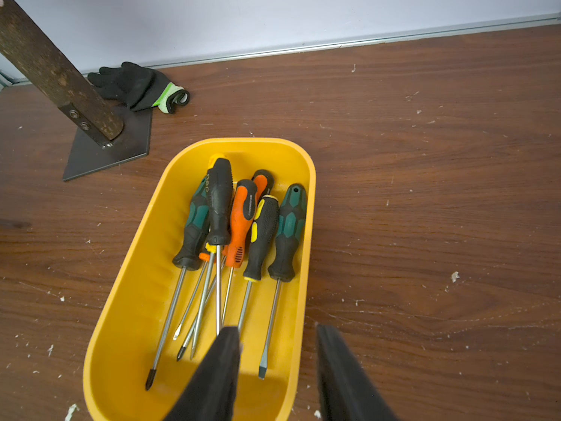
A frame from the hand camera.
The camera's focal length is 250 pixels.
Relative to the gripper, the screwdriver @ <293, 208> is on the right.
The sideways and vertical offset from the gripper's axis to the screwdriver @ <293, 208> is 28mm right and 43mm down.
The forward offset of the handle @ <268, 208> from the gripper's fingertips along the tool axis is 172mm.
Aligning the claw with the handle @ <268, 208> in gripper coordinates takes 1mm right and 42mm down.
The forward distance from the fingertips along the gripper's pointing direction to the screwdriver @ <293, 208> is 175mm.
